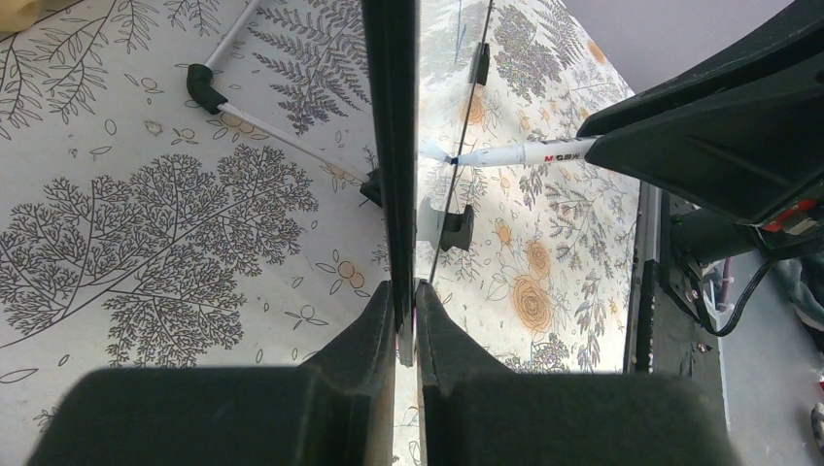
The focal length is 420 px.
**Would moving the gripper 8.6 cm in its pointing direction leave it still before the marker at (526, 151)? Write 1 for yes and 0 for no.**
0

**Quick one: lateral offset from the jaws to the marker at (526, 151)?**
5.1 cm right, more or less.

